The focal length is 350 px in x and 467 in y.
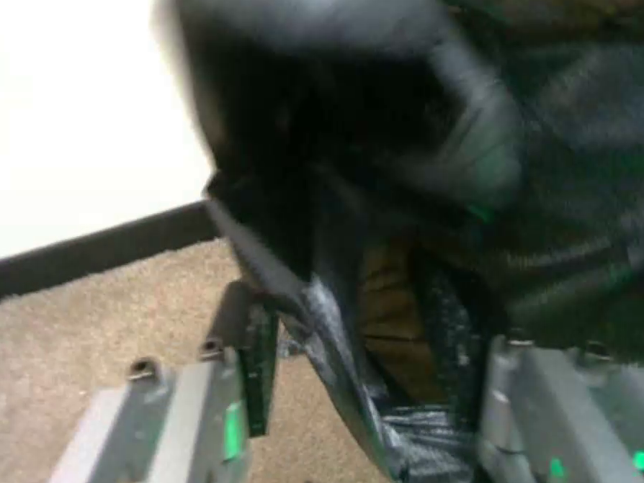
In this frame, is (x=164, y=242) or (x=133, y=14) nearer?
(x=133, y=14)

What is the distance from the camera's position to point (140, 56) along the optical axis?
0.413 metres

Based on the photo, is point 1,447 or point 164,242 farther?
point 164,242

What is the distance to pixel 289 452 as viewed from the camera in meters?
0.349

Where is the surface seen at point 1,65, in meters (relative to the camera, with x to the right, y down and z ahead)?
(-0.342, -0.141, 0.371)

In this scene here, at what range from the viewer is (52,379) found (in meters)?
0.412

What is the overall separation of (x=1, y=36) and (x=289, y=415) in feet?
1.385

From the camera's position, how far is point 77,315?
474 mm

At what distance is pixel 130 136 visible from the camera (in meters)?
0.456

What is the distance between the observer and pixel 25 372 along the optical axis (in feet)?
1.382

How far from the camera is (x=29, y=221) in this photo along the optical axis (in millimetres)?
468

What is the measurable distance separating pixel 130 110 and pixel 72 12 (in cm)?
9.5

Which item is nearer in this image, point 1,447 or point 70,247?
point 1,447

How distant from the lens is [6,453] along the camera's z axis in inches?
14.15

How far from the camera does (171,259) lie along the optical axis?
53.1cm

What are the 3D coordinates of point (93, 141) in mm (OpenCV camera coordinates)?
(-292, -96, 444)

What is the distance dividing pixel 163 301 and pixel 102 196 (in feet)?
0.459

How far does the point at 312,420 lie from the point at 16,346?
15.60 inches

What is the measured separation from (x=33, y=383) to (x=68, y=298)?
0.354 ft

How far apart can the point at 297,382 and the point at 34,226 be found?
15.64 inches

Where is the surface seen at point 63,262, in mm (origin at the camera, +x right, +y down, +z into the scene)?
(-379, 23, 507)
